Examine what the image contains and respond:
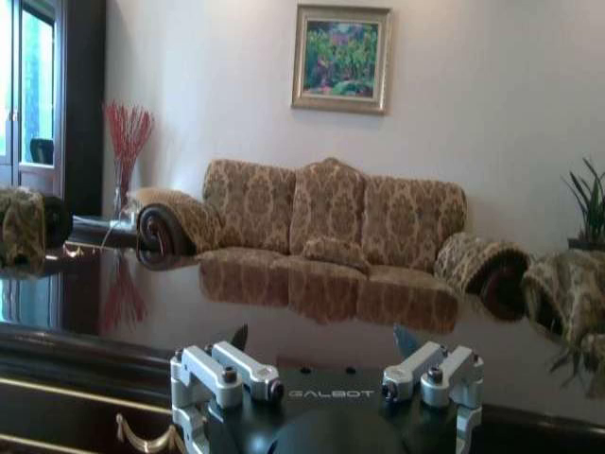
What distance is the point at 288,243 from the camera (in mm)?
2349

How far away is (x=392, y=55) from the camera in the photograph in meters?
2.55

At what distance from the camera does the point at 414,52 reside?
2.52m

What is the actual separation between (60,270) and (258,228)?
1.45 meters

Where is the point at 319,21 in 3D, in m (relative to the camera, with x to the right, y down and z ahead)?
(0.125, -1.337, 2.600)

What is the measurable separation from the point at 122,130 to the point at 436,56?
2701mm

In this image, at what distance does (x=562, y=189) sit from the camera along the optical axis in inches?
94.52

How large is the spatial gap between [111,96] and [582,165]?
4.06 meters

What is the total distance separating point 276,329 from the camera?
75.2 centimetres

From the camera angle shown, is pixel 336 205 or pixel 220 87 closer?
pixel 336 205

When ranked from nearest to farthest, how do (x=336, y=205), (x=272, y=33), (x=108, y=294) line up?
(x=108, y=294) < (x=336, y=205) < (x=272, y=33)

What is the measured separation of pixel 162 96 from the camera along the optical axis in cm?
281.5

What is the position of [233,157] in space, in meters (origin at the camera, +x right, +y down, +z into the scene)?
(-0.640, -0.497, 2.758)

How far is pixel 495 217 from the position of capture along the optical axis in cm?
248.5

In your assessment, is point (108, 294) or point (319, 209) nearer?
point (108, 294)

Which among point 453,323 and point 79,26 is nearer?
point 453,323

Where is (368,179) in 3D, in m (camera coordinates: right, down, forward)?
(0.487, -0.303, 2.379)

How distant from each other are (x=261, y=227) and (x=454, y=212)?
1.43m

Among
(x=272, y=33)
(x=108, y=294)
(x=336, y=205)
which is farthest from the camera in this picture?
(x=272, y=33)

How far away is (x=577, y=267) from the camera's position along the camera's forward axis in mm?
1357

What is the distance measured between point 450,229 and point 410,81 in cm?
99.1

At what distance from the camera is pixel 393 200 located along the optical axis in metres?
2.28

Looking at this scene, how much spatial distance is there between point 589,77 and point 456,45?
986mm
